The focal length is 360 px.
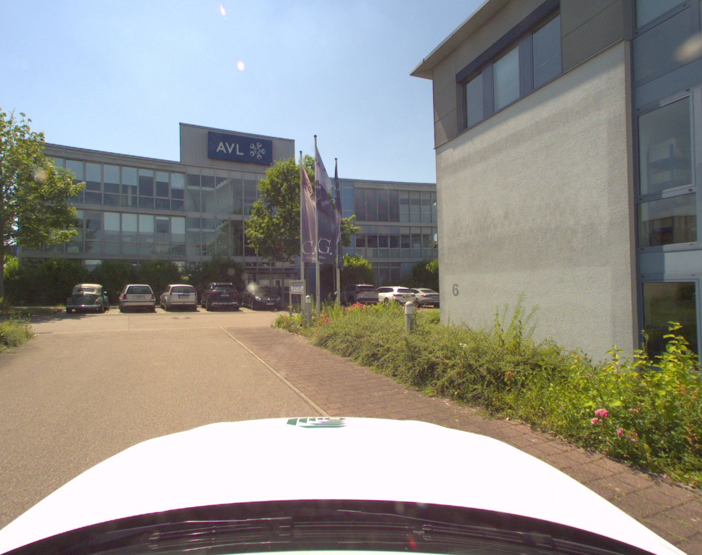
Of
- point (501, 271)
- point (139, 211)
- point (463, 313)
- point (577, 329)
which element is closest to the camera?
point (577, 329)

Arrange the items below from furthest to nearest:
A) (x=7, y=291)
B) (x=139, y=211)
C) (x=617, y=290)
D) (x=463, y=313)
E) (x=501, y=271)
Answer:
(x=139, y=211), (x=7, y=291), (x=463, y=313), (x=501, y=271), (x=617, y=290)

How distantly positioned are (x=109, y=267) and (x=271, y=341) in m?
19.4

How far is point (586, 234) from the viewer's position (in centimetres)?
841

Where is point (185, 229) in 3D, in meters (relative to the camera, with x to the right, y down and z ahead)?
(-13.77, -3.92, 28.28)

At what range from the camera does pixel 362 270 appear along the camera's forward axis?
101 ft

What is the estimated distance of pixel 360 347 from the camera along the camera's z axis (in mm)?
7225

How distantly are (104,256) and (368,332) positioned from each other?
83.3ft

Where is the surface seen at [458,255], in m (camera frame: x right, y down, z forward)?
(3.35, -0.70, 12.02)

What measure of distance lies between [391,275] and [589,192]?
93.2 feet

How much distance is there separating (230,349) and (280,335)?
2670 mm

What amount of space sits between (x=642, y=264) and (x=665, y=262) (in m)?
0.36

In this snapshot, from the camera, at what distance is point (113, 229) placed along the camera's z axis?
2543 cm

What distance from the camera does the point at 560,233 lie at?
29.4 feet

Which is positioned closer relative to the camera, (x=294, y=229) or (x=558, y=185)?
(x=558, y=185)

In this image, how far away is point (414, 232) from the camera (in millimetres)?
38889

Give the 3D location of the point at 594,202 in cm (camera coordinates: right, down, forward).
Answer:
(508, -156, 826)

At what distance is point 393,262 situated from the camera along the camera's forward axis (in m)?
36.6

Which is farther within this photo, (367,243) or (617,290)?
(367,243)

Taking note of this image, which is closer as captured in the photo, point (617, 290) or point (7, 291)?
point (617, 290)

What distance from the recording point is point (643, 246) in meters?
7.93

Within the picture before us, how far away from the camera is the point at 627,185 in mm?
7735

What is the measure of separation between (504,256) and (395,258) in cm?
2626
